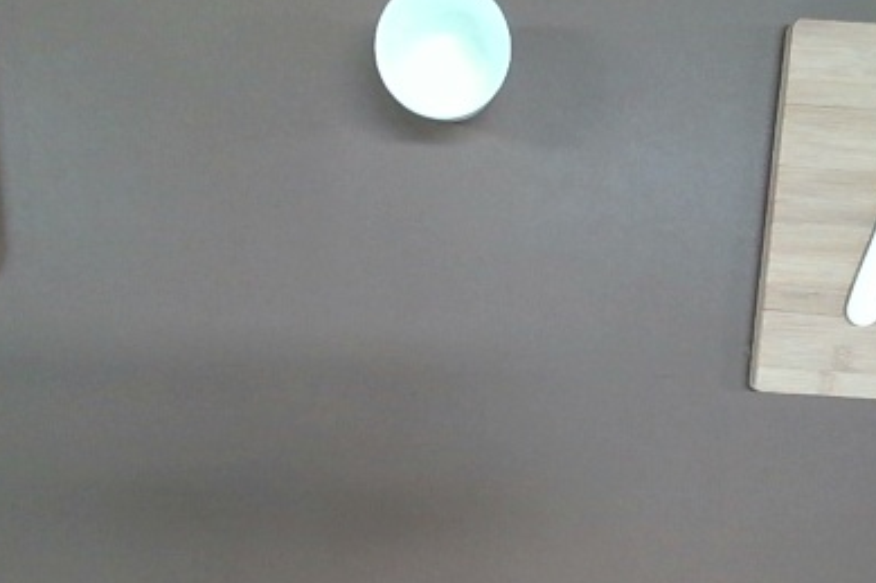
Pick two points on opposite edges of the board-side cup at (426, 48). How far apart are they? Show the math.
Real size ≈ 7.7 cm
Endpoints: (374, 48), (510, 48)
Apparent size = 510 - 374 = 136 px
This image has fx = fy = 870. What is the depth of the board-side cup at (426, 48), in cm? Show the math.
Depth = focal length * real size / apparent size = 870 * 7.7 / 136 = 49.3 cm
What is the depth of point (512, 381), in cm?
60.4
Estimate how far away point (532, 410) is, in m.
0.61
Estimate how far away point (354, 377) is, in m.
0.60
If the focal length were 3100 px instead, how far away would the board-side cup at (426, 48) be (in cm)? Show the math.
Depth = focal length * real size / apparent size = 3100 * 7.7 / 136 = 175.5 cm
